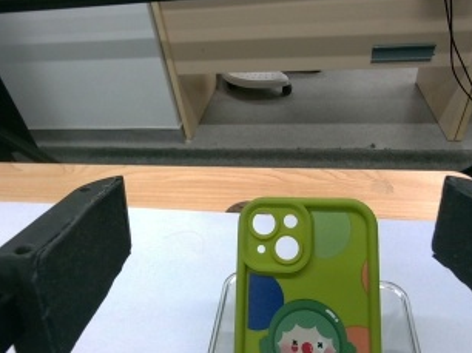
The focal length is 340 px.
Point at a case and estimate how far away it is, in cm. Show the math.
Pixel: (306, 276)
Edge pixels: (236, 275), (378, 275)
Span in the image = 378 - 236 = 142 px
Physical span ~ 7.5 cm
Distance from the camera = focal length * physical span / span in the image = 340 * 7.5 / 142 = 18.0 cm
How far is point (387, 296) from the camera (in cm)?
25.3
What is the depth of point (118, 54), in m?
1.365
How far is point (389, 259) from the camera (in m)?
0.278
